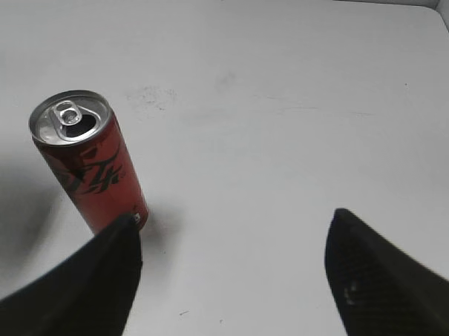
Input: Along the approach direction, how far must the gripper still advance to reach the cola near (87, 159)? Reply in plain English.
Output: Depth-wise, along the approach, the cola near (87, 159) lies in front of the fingers by 12.0 cm.
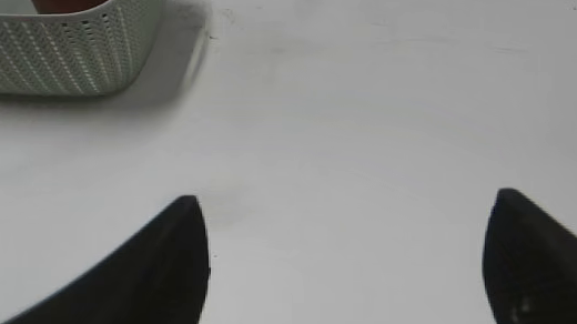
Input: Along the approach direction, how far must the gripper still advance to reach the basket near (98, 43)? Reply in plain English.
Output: Depth-wise, along the approach, the basket near (98, 43) lies in front of the fingers by 22.7 cm.
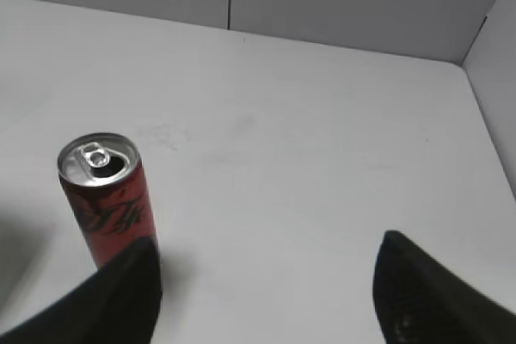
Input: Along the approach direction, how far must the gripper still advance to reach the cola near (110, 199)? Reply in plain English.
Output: Depth-wise, along the approach, the cola near (110, 199) lies in front of the fingers by 15.0 cm.
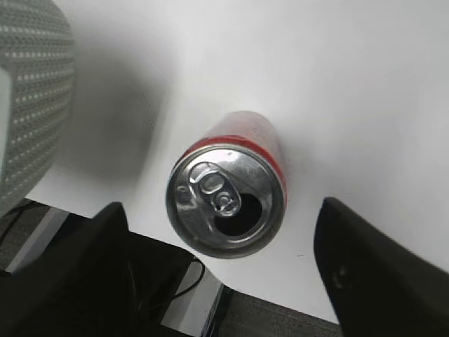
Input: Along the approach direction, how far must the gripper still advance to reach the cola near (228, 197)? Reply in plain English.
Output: Depth-wise, along the approach, the cola near (228, 197) lies in front of the fingers by 3.0 cm.
